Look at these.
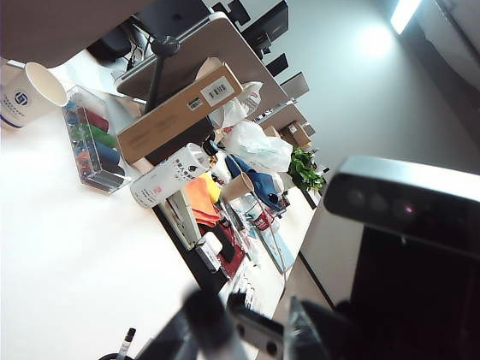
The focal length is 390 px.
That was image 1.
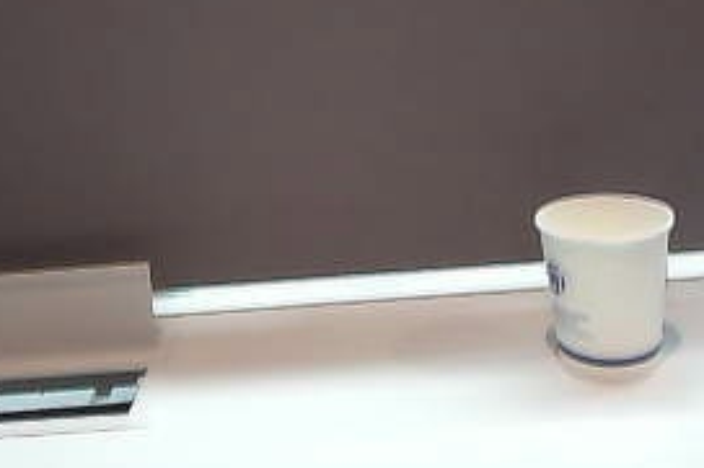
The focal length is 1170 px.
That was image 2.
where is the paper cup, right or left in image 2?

Right

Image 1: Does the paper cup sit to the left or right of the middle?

Left

